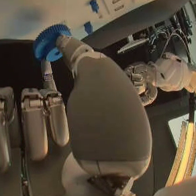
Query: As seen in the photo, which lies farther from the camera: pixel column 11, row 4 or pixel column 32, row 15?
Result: pixel column 32, row 15
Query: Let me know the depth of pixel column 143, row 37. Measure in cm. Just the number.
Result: 133.6
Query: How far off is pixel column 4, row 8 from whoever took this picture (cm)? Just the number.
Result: 4.3
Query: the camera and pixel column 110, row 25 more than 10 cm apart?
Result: yep
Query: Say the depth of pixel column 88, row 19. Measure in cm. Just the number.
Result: 18.6
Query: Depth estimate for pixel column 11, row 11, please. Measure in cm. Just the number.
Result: 5.5
